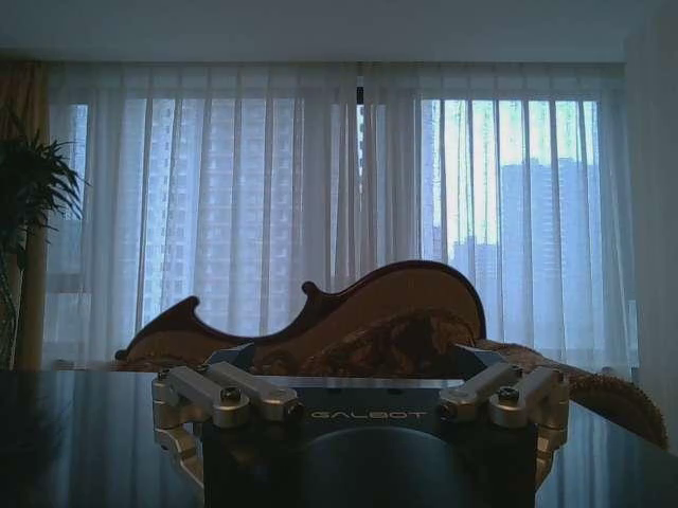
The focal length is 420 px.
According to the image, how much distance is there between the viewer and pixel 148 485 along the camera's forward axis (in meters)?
0.286

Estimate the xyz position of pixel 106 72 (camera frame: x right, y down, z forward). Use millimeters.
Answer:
(-1470, -1190, 2636)

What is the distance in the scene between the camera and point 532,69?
2.598 meters

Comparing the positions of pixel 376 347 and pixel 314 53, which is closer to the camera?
pixel 376 347

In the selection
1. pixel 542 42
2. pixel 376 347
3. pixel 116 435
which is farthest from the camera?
pixel 542 42

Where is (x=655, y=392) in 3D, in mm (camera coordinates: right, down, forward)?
(1452, 614, 1863)

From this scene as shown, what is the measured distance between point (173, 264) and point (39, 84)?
53.80 inches

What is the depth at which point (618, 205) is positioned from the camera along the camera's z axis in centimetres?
250.1

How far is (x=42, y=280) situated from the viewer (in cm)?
245.4

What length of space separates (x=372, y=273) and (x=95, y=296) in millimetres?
1764

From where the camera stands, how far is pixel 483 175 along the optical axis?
2.550 metres

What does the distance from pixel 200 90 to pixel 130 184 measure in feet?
2.428

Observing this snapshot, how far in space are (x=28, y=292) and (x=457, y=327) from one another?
2425 millimetres

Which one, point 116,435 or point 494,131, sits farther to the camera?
point 494,131

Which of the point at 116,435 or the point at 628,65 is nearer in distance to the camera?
the point at 116,435

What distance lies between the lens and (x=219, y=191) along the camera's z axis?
2.560 metres

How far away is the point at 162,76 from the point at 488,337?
102.12 inches

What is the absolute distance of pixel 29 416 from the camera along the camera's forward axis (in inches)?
17.14

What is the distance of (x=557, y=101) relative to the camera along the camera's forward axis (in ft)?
8.454

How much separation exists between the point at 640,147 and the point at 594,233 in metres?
0.676

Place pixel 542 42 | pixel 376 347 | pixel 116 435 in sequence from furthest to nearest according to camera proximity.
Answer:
pixel 542 42 → pixel 376 347 → pixel 116 435

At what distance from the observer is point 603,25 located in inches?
78.89

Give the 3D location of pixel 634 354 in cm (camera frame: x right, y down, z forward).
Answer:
(175.6, 57.1, 241.0)
